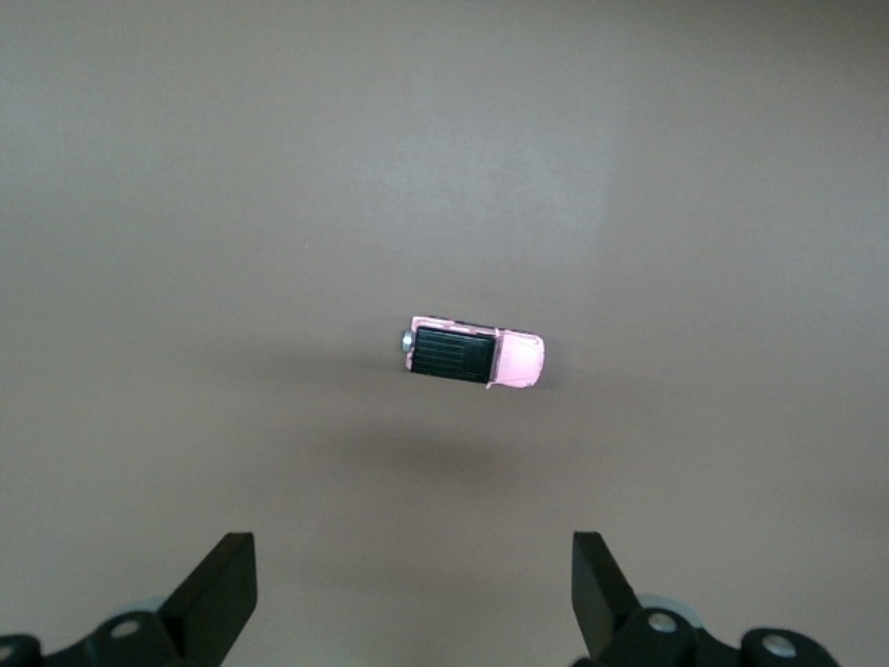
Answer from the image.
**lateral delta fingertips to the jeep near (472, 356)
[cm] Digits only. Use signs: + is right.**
+3.1

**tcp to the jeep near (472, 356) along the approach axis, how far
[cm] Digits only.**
31.3

